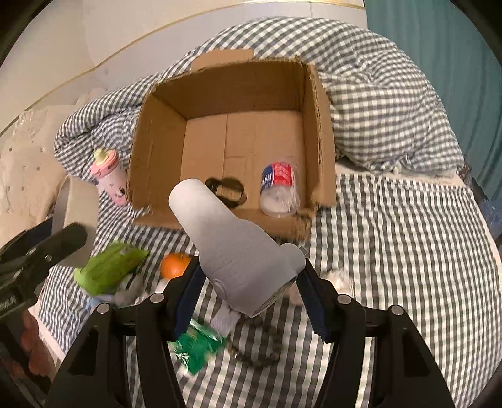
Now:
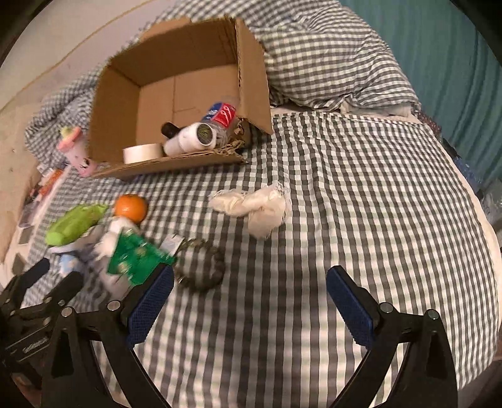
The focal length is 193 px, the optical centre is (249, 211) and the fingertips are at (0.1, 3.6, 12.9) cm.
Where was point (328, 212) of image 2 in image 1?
[381, 300]
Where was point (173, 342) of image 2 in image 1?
[222, 406]
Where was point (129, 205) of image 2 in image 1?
[178, 267]
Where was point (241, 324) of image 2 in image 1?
[291, 396]
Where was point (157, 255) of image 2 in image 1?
[211, 338]
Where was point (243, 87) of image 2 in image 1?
[323, 165]
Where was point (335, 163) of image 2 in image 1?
[390, 241]
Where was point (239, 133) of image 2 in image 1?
[309, 211]
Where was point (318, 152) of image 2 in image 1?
[376, 229]
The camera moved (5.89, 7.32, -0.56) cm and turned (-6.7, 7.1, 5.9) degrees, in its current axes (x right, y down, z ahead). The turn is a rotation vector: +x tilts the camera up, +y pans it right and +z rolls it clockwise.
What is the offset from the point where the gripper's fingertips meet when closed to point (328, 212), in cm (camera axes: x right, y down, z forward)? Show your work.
Same point in image 1: (381, 300)
Lens distortion: too large to triangulate
Depth by eye ~ 23.1 cm
Right of the camera ~ 10.1 cm
Down from the camera ~ 0.2 cm
Offset = (right, down, depth) - fingertips = (10.1, 0.2, 23.1) - (0.1, 3.6, 12.9) = (10.0, -3.4, 10.2) cm
Between the fingers? no
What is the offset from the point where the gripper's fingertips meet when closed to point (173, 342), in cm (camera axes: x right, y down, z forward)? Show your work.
Same point in image 1: (222, 406)
Lens distortion: too large to triangulate
Depth by eye ~ 16.9 cm
Right of the camera ~ -8.6 cm
Down from the camera ~ 14.9 cm
Offset = (right, down, depth) - fingertips = (-8.6, 14.9, 16.9) - (0.1, 3.6, 12.9) = (-8.7, 11.3, 4.0) cm
Between the fingers? no
